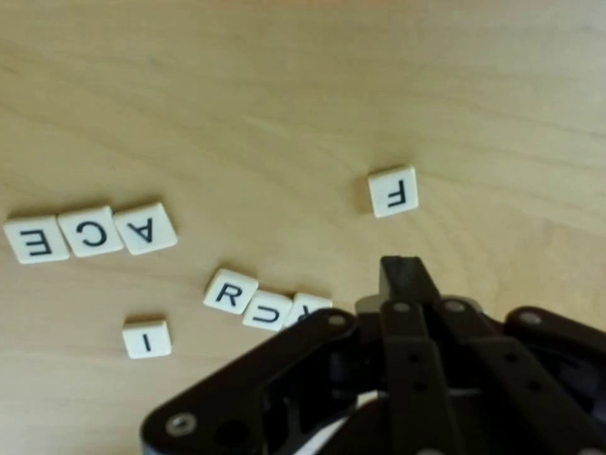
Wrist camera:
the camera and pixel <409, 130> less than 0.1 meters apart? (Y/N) N
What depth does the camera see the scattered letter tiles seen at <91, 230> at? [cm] The scattered letter tiles seen at <91, 230> sits about 17.7 centimeters away.
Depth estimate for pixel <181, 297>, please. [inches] It's 8.1 inches away.
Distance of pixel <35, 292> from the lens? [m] The depth is 0.194 meters.
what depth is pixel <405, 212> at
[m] I'd estimate 0.197 meters.
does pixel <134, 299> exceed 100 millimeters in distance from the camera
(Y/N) Y
